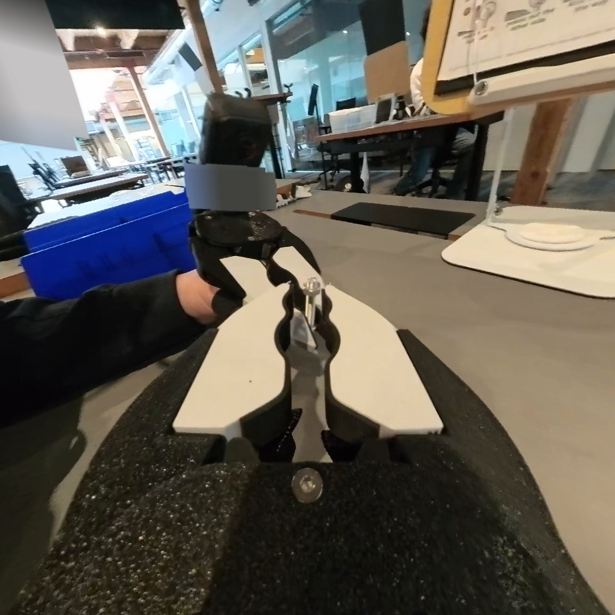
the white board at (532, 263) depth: 28.2 cm
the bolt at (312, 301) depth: 15.1 cm
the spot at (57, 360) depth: 22.1 cm
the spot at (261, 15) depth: 443.3 cm
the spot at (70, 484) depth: 17.2 cm
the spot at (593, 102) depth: 226.8 cm
